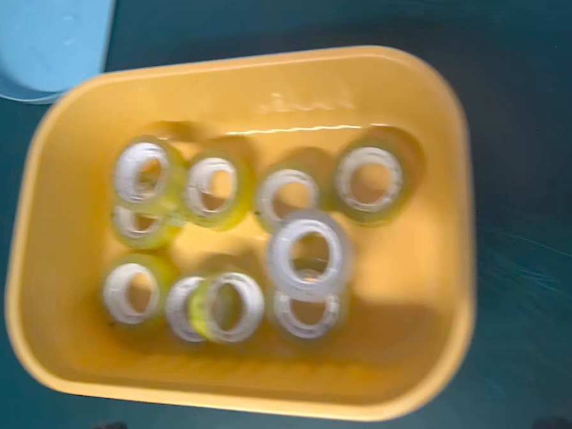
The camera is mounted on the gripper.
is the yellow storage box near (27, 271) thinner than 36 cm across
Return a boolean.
True
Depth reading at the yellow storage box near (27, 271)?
Around 24 cm
